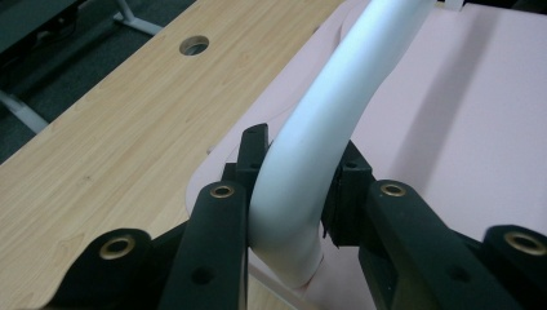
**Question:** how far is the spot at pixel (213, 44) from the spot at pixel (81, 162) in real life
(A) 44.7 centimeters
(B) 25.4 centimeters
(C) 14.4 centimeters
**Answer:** B

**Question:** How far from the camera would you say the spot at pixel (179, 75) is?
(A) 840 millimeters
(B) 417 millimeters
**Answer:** B

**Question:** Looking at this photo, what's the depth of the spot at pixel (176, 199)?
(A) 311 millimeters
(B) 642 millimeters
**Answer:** A

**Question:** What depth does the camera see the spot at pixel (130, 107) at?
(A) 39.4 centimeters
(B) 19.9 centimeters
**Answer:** A

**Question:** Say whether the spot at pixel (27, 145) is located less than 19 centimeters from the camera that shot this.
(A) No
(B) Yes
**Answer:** A

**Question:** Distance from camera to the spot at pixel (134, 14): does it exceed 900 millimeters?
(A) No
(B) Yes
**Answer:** B

